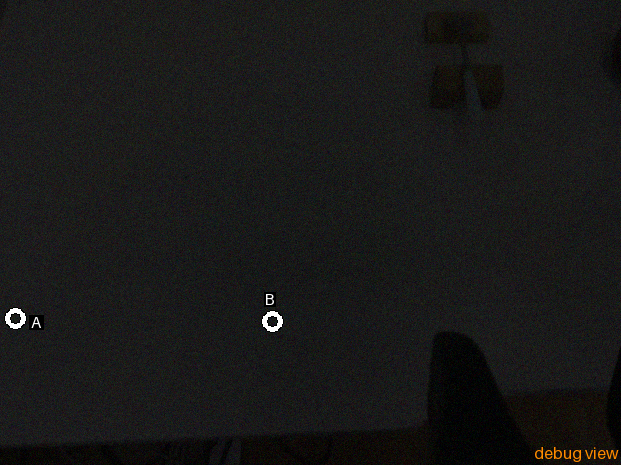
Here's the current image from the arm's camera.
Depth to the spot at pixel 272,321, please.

19 in

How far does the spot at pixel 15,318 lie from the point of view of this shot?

20 in

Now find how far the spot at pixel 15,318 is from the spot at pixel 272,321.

8 in

